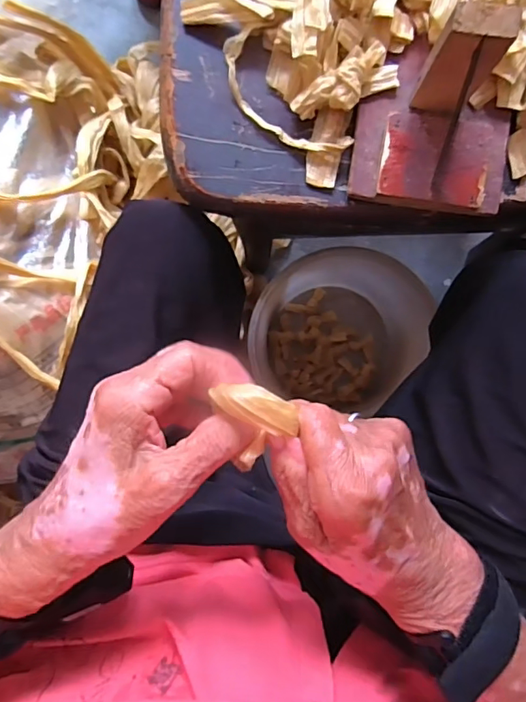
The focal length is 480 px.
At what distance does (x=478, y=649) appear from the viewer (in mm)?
230

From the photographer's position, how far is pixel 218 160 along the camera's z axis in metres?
0.394

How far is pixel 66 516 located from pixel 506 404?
27.8cm

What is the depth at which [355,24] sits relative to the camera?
37.3 centimetres

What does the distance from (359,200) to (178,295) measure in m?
0.166

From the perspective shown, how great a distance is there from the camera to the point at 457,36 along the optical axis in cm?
29.7

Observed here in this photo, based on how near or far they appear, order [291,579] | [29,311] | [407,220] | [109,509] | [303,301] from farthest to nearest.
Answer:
[303,301] > [29,311] > [407,220] > [291,579] > [109,509]

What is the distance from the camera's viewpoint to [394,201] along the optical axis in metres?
0.375

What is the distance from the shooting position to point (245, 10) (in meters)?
0.383

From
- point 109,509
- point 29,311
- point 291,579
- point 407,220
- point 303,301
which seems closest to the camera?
point 109,509

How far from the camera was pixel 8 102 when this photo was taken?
0.610 meters

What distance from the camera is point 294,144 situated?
0.389m

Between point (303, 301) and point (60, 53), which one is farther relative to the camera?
point (303, 301)

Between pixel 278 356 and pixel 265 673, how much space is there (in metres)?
0.573

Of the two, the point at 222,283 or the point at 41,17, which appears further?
the point at 41,17

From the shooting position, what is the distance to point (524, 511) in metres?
0.310

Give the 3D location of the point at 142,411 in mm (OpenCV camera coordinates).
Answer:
(-55, 27, 221)

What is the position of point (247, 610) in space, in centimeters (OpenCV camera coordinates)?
(-1.0, 15.8, 29.3)

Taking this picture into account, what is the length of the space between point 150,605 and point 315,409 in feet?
0.546

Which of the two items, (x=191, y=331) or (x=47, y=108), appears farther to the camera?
(x=47, y=108)

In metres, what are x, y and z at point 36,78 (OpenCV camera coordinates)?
(-0.288, -0.346, 0.620)

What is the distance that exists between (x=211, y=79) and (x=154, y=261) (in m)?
0.160

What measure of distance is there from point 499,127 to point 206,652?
0.420 metres
